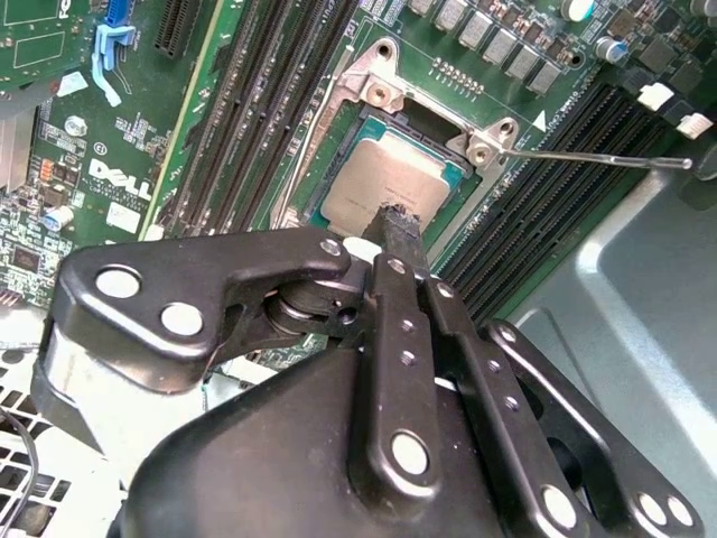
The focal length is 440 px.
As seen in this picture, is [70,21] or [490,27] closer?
[70,21]

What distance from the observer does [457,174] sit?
0.178m

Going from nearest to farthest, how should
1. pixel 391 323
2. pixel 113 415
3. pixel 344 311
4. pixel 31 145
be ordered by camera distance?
pixel 113 415 → pixel 391 323 → pixel 344 311 → pixel 31 145

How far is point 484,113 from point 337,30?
0.063 metres

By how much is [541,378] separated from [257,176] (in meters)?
0.131

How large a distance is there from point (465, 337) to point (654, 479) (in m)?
0.047

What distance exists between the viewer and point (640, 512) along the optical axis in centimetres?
8.0

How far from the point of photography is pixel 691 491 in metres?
0.124

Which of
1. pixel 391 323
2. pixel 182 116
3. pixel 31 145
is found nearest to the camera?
pixel 391 323

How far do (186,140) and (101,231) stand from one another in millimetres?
76

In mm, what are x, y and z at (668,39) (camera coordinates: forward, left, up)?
(155, -110, 80)

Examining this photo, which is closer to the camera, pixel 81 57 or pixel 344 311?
pixel 344 311

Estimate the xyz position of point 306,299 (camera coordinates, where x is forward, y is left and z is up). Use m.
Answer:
(0.108, 0.012, -0.008)

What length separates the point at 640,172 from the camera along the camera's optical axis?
18.3 centimetres

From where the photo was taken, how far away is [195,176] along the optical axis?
18.0cm

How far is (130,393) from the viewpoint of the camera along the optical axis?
0.067 metres

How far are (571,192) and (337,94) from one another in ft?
0.343

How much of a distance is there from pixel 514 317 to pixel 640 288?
0.204 feet

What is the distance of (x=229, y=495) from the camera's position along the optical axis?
0.170 ft

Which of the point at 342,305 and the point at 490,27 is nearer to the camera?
the point at 342,305

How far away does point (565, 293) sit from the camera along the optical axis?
20.0cm

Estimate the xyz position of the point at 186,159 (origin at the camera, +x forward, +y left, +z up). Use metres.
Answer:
(0.174, 0.067, 0.042)

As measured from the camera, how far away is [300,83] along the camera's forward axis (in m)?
0.162
